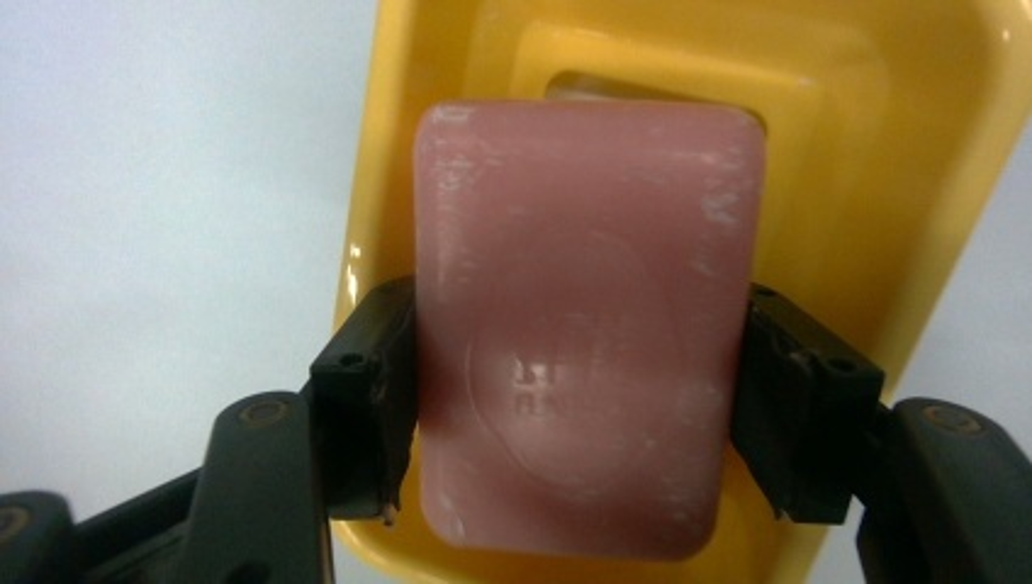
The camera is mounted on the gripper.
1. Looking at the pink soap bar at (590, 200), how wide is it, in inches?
1.7 in
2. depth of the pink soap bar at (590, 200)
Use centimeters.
6.6 cm
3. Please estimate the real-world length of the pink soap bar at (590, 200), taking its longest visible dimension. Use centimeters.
6.4 cm
